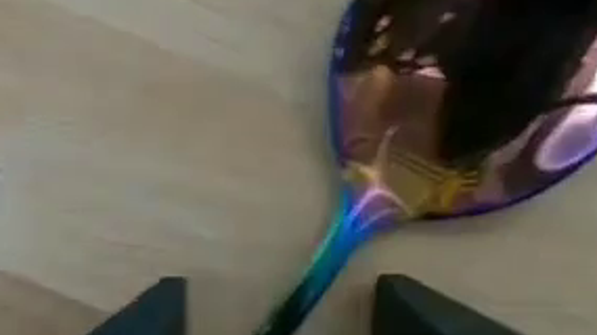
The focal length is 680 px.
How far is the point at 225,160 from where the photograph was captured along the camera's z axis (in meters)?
0.101

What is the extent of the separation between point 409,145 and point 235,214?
2.7 centimetres

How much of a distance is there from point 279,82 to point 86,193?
0.033m

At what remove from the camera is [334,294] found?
10.2 centimetres

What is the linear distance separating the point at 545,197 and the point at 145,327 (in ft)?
0.202

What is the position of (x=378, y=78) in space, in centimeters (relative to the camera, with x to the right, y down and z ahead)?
(1.0, -1.2, 9.3)

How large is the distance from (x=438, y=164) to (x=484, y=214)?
11 millimetres

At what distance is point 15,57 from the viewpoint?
0.098 metres

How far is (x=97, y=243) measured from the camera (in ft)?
0.325

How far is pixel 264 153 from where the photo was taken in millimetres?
101

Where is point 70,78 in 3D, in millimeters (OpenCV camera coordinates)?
(-34, -13, 99)

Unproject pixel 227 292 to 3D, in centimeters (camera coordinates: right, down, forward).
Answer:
(-1.1, 1.9, 10.1)

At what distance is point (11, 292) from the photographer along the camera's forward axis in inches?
3.84

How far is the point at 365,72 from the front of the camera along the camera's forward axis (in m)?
0.094

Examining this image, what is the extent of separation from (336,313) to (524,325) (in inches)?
1.11

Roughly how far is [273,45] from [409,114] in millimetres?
23

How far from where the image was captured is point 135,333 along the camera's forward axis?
0.258 feet

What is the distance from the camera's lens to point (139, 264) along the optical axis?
0.100 meters
